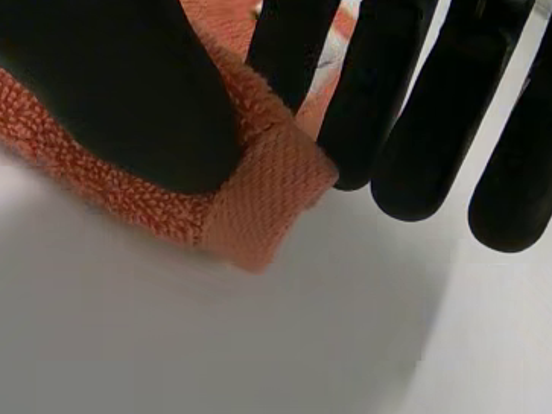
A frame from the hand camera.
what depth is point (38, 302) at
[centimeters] I'd estimate 11.4cm.
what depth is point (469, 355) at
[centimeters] I'd estimate 16.8cm.
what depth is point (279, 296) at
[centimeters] I'd estimate 14.5cm.
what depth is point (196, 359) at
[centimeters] I'd estimate 12.3cm.
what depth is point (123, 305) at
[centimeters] I'd estimate 12.2cm.
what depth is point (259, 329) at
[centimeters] I'd estimate 13.6cm.
